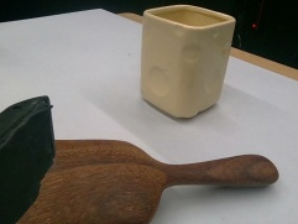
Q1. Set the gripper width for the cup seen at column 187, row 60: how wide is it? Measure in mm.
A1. 97 mm

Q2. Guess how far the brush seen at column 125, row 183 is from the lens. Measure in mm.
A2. 175 mm

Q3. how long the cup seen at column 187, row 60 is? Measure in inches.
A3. 5.4 in

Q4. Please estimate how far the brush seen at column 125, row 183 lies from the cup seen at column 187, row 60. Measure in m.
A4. 0.137 m

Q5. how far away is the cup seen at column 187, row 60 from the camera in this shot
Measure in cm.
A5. 26.5 cm

